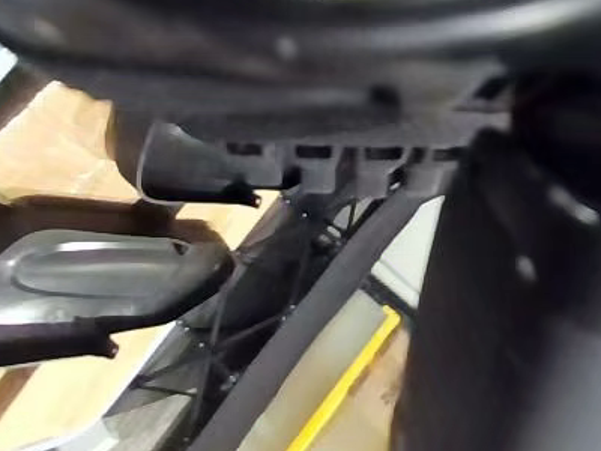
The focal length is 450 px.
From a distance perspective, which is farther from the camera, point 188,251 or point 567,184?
point 188,251

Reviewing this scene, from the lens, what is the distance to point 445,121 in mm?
64

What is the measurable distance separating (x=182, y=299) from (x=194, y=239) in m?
0.105

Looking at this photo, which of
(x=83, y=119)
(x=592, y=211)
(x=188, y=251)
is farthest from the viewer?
(x=188, y=251)

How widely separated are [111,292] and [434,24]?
0.446m

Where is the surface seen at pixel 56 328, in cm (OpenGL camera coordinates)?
(-21.2, -9.0, -41.8)

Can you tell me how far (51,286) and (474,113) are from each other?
39.8 cm

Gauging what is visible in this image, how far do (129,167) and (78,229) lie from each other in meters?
0.064

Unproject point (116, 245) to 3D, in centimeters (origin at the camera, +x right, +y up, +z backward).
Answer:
(-15.6, -1.8, -40.4)

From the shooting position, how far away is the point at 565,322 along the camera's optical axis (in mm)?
43

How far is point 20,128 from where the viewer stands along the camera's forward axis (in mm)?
309

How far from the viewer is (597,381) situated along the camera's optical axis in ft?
0.138

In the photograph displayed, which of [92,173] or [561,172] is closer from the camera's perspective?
[561,172]

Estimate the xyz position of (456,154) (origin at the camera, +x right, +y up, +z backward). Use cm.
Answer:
(3.4, 1.6, -9.6)

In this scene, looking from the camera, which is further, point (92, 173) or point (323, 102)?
point (92, 173)

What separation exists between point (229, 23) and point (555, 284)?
0.143ft

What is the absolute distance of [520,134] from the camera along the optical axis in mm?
49

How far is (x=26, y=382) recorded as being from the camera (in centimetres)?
49.4

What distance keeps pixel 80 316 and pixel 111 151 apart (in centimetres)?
16.5

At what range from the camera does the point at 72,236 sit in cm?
36.1

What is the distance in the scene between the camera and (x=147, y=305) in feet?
1.635

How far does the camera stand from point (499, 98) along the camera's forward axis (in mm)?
54

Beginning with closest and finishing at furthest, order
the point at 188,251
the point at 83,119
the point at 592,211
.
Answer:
the point at 592,211 → the point at 83,119 → the point at 188,251
